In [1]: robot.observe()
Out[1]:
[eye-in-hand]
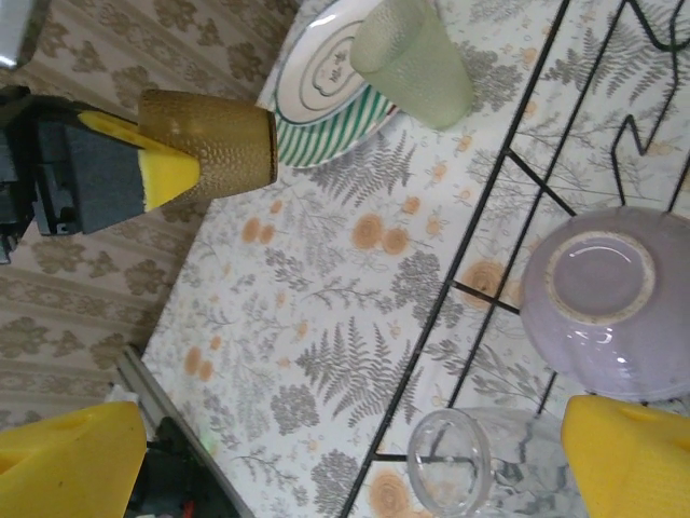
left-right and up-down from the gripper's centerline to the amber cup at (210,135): Left 3.2 inches, up 1.3 inches
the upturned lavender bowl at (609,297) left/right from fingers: Right 5.1 inches
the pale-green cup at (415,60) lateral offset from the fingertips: Right 2.2 inches
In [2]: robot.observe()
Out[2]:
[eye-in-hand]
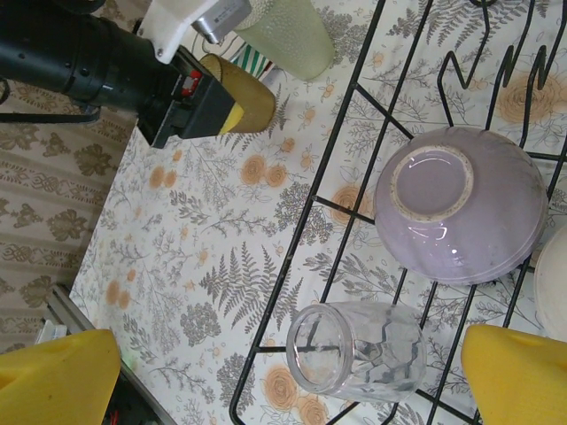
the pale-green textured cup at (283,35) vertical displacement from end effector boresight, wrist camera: Up 3.4 inches
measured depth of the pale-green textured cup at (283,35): 13.7 inches
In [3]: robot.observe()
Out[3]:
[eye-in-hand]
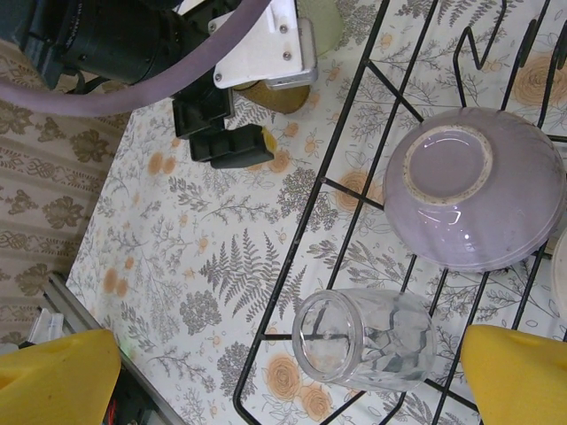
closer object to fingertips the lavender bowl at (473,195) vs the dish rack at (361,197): The lavender bowl
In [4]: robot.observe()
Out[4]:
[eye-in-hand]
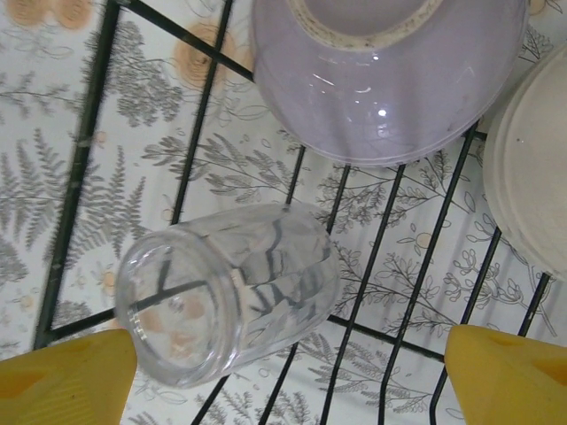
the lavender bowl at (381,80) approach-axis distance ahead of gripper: 1.9 inches
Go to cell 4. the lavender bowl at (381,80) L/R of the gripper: Right
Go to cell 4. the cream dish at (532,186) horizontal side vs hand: Right
